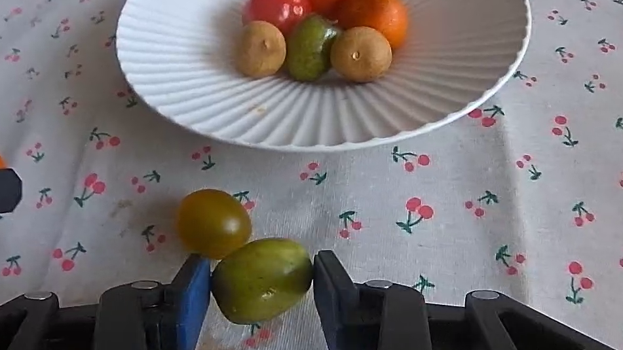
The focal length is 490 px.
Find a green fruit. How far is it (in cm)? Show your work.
Position in the image: (261, 280)
Edges: (217, 303), (309, 254)
Span in pixels = √((309 - 217)² + (303 - 254)²) = 104 px
Physical span ≈ 2.9 cm
Distance from the camera = focal length × physical span / span in pixels = 490 × 2.9 / 104 = 13.7 cm
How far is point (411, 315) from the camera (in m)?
0.082
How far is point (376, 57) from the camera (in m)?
0.218
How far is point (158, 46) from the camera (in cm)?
24.8
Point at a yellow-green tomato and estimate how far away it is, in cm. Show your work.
Position in the image: (213, 224)
Edges: (182, 241), (240, 204)
Span in pixels = √((240 - 182)² + (241 - 204)²) = 69 px
Physical span ≈ 2.8 cm
Distance from the camera = focal length × physical span / span in pixels = 490 × 2.8 / 69 = 19.9 cm
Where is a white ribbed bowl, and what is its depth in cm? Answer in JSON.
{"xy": [468, 5], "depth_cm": 23.7}
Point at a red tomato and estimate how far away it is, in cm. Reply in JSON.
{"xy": [282, 5], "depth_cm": 24.8}
